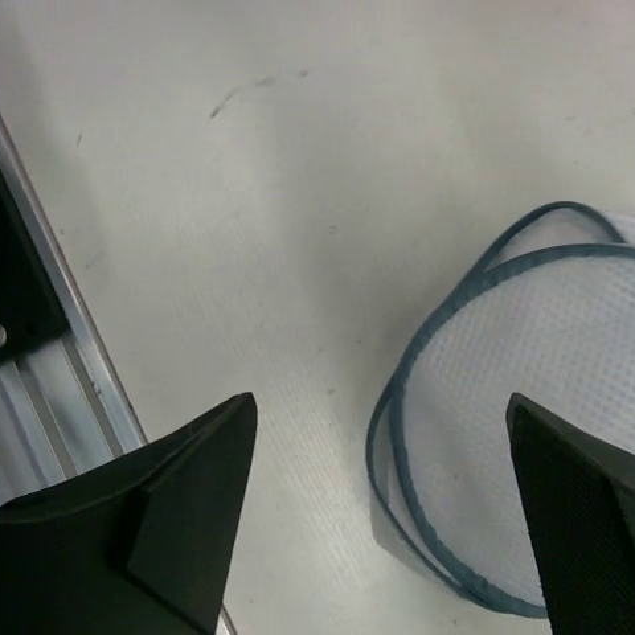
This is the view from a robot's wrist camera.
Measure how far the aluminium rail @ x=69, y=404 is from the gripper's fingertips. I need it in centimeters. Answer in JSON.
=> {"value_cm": 23.2}
